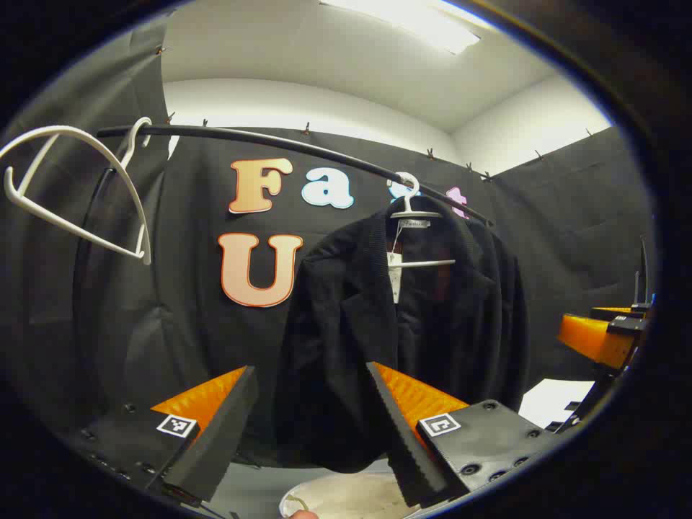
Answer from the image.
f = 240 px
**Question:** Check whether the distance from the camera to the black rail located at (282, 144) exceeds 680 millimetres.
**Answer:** nope

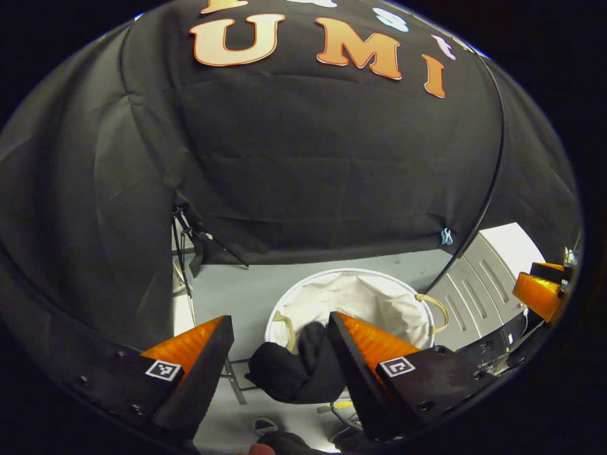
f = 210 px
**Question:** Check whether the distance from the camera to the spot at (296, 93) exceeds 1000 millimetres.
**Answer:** nope

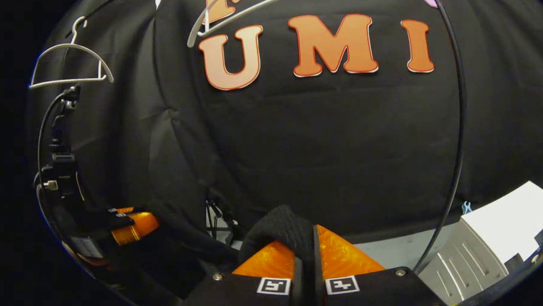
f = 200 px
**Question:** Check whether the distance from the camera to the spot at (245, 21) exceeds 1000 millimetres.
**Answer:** nope

